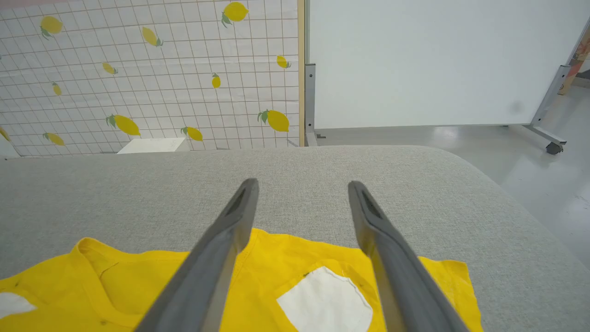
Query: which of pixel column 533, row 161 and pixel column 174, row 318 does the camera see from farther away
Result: Pixel column 533, row 161
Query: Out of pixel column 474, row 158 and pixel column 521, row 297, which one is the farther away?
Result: Pixel column 474, row 158
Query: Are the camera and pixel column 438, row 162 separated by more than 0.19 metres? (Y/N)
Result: Y
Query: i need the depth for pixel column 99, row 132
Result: 0.867 metres
